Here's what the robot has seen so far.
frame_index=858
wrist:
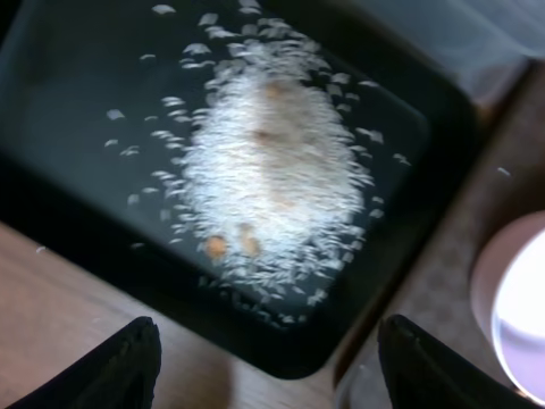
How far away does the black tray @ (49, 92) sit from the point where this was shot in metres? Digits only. 0.221
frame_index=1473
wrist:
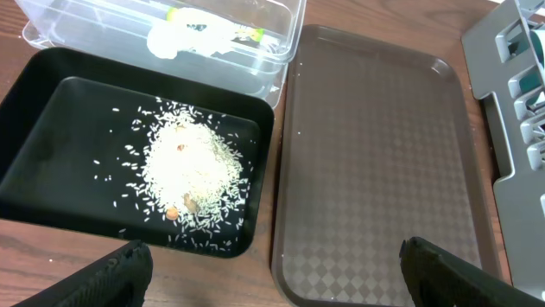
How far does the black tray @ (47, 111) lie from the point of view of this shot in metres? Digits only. 0.321
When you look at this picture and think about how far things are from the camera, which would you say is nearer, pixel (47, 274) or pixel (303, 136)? pixel (47, 274)
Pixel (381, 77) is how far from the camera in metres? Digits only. 0.455
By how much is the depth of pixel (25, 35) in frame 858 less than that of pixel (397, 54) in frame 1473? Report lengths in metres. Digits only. 0.265
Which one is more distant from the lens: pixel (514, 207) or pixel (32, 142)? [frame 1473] pixel (514, 207)
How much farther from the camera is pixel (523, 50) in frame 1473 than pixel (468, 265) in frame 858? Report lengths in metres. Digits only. 0.181
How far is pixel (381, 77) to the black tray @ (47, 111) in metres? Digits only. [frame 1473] 0.462
